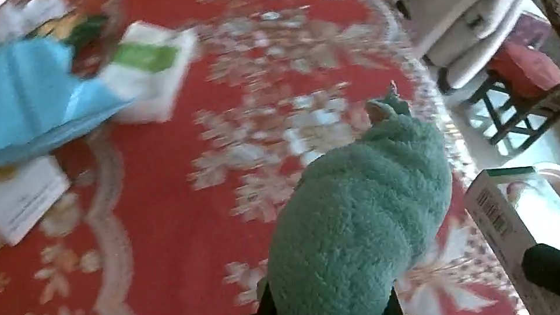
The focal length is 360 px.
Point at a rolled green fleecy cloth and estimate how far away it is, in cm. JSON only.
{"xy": [363, 220], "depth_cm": 9.8}
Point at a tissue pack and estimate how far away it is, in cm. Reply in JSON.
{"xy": [153, 69], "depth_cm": 20.0}
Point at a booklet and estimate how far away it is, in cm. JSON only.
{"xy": [19, 191], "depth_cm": 13.0}
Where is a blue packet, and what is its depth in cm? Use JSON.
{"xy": [37, 98], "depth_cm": 13.5}
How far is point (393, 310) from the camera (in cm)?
9.8
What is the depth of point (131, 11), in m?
0.24
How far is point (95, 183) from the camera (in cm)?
17.8
